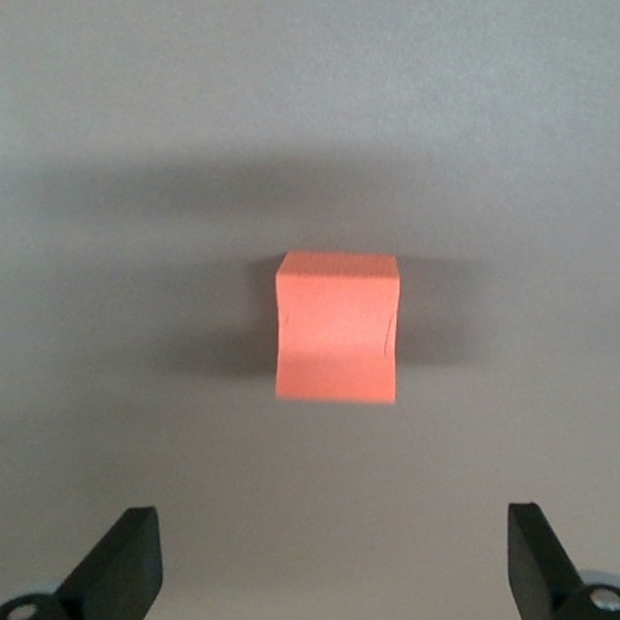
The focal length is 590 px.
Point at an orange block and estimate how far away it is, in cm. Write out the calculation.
Position in the image: (337, 326)
Endpoints: (277, 324), (396, 329)
Span in the image = sqrt((396 - 277)**2 + (329 - 324)**2) = 119 px
Physical span ~ 5.8 cm
Depth = focal length * physical span / span in the image = 590 * 5.8 / 119 = 28.8 cm
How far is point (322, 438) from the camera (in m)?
0.365
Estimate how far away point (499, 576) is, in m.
0.392
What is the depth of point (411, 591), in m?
0.394
